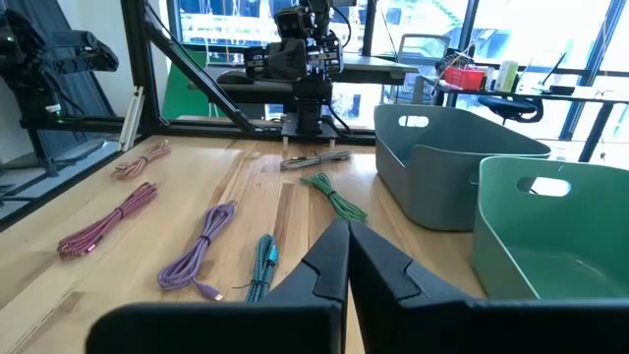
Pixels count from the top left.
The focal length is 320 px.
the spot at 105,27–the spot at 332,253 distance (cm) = 273.9
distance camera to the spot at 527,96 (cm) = 225.6
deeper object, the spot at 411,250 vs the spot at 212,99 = spot at 212,99
